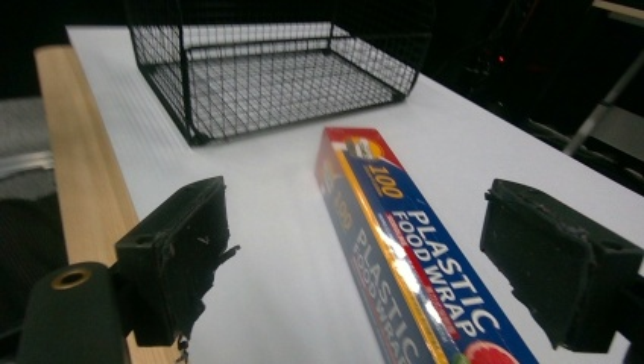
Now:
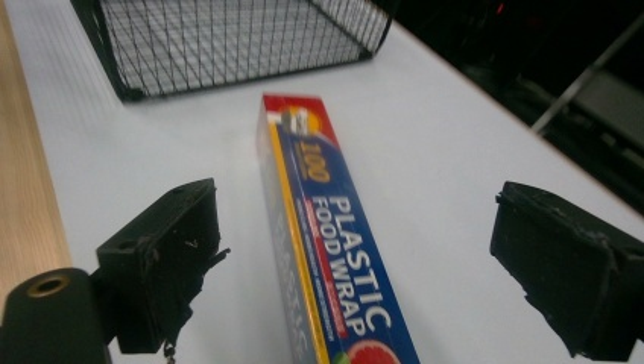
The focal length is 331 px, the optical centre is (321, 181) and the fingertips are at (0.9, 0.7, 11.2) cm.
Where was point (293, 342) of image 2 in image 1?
[392, 356]
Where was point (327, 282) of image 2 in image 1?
[426, 287]
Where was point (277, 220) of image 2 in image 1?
[356, 237]
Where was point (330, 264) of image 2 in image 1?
[424, 270]
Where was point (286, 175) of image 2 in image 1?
[362, 192]
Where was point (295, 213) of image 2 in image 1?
[379, 225]
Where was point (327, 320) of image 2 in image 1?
[436, 322]
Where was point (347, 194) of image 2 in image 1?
[422, 209]
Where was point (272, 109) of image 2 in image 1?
[335, 139]
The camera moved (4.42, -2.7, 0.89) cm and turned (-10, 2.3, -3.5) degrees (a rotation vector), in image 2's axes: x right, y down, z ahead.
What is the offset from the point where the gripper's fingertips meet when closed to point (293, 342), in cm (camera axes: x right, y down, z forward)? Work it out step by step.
In image 1: (392, 356)
Lens distortion: small
With the camera's turn undone = (392, 356) rotated by (10, -2.3, 3.5) degrees = (365, 290)
Disparity in x = 365 - 293 = 72 px
Pixels from centre = 365 - 321 = 44 px
Depth = (focal length × move right - pixels from centre × move ahead) / disparity = (331 × 4.42 - 44 × 0.89) / 72 = (1463.02 - 39.16) / 72 = 1423.86 / 72 = 19.8 cm
Right of the camera = (x - centre x) × depth / focal length = (293 - 321) × 19.8 / 331 = -1.7 cm
Down from the camera = (y - centre y) × depth / focal length = (342 - 181) × 19.8 / 331 = 9.6 cm
From the fingertips = (right, down, depth) - fingertips = (-1.7, 9.6, 19.8) - (0.9, 0.7, 11.2) = (-2.6, 8.9, 8.6) cm
Would closing now pinch that exact spot? no
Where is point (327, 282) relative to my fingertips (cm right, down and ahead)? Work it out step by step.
In image 1: (426, 287)
Lens distortion: small
With the camera's turn undone = (426, 287) rotated by (10, -2.3, 3.5) degrees = (403, 231)
Disparity in x = 403 - 327 = 76 px
Pixels from centre = 403 - 321 = 82 px
Depth = (focal length × move right - pixels from centre × move ahead) / disparity = (331 × 4.42 - 82 × 0.89) / 76 = (1463.02 - 72.98) / 76 = 1390.04 / 76 = 18.3 cm
Right of the camera = (x - centre x) × depth / focal length = (327 - 321) × 18.3 / 331 = 0.3 cm
Down from the camera = (y - centre y) × depth / focal length = (282 - 181) × 18.3 / 331 = 5.6 cm
From the fingertips = (right, down, depth) - fingertips = (0.3, 5.6, 18.3) - (0.9, 0.7, 11.2) = (-0.6, 4.9, 7.1) cm
Would closing now pinch that exact spot? no
